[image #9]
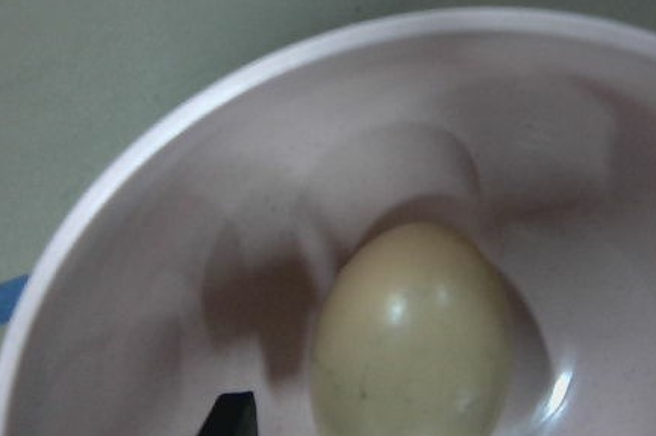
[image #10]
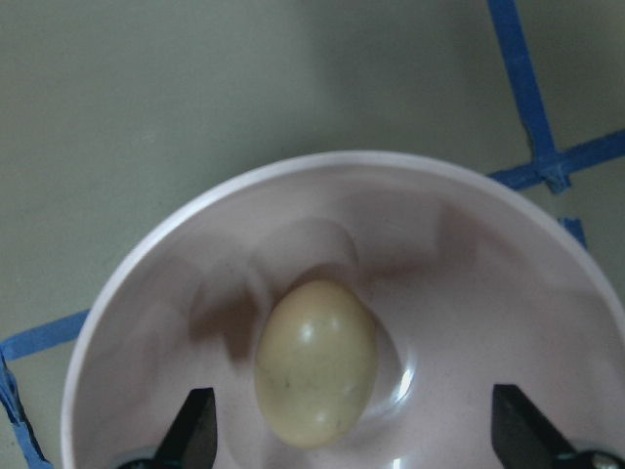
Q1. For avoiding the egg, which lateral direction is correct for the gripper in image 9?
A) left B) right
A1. B)

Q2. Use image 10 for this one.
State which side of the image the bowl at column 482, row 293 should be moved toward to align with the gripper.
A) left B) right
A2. A)

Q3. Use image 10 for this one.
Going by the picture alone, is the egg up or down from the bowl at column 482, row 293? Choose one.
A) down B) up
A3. A)

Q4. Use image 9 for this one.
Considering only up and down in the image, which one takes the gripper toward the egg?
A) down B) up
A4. B)

